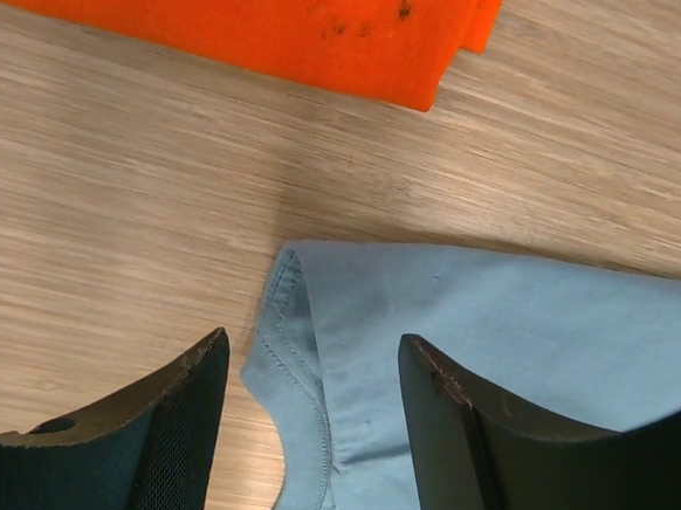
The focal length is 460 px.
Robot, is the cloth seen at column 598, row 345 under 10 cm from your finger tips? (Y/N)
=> N
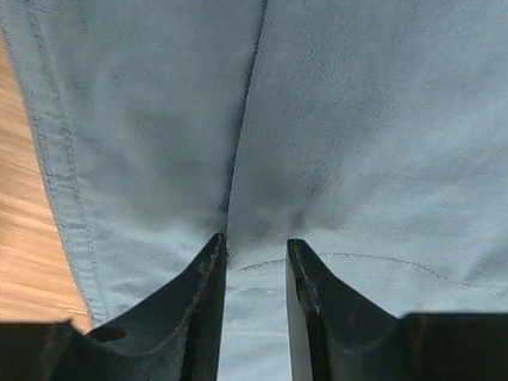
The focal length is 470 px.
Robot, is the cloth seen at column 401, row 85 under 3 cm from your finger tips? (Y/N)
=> N
